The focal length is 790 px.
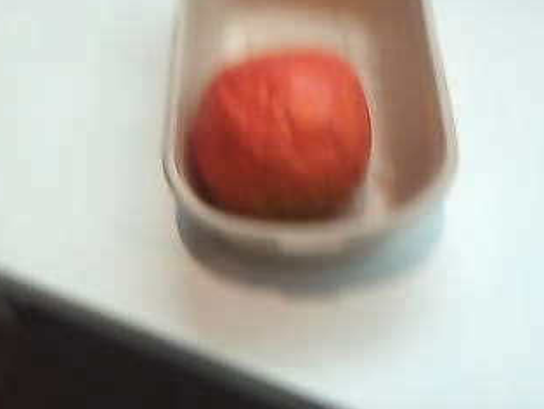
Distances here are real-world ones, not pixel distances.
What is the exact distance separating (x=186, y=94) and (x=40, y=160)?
0.088 metres

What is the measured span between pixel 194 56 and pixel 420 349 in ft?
0.528

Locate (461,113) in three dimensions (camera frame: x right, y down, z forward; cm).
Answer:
(8.9, -4.3, 38.6)

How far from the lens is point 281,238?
292 mm

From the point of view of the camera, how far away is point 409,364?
1.041 ft

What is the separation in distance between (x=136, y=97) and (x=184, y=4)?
6.0 cm

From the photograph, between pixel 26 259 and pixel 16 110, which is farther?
pixel 16 110

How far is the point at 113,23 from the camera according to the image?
425 mm

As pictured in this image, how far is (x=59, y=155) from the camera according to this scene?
0.376 meters

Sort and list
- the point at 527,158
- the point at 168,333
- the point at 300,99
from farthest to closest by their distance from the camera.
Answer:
the point at 527,158, the point at 168,333, the point at 300,99

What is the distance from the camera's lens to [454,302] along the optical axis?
0.332m

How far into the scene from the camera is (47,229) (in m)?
0.353

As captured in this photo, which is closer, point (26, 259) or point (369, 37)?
point (26, 259)

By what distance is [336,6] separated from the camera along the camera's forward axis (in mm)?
418

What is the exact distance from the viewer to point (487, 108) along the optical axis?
38.7 cm

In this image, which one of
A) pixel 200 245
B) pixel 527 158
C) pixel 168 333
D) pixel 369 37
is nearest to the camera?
pixel 168 333

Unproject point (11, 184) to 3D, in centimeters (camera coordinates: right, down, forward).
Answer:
(-12.5, -0.9, 36.8)

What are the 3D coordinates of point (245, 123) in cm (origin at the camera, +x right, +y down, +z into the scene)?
(-1.0, -3.0, 29.5)

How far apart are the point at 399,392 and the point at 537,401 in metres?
0.050

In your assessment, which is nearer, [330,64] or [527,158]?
[330,64]

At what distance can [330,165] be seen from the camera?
0.986 ft

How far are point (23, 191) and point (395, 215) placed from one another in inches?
6.98

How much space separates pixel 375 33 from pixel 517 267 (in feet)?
0.456
